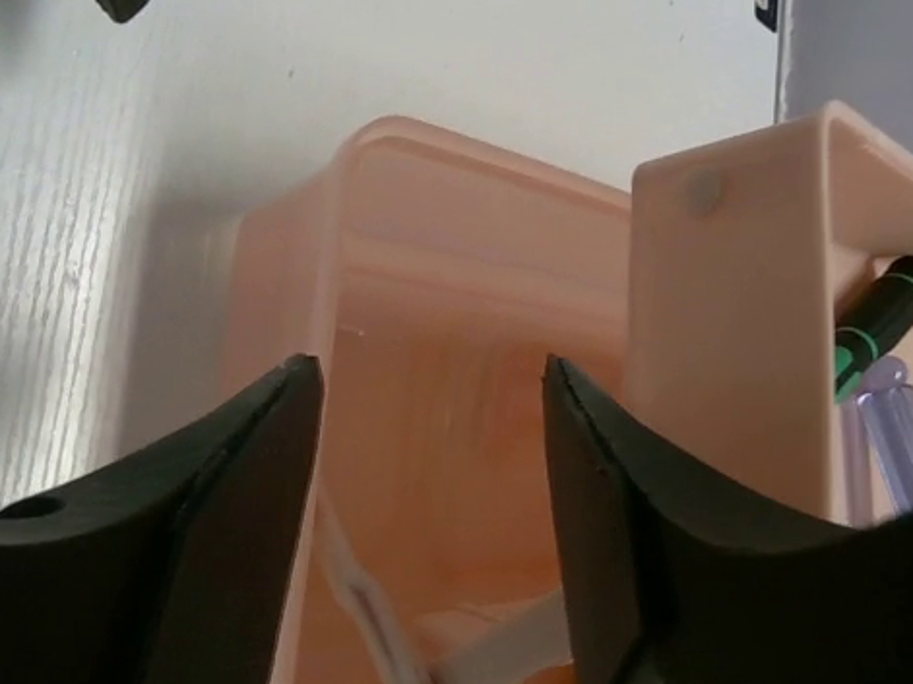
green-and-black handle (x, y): (875,326)
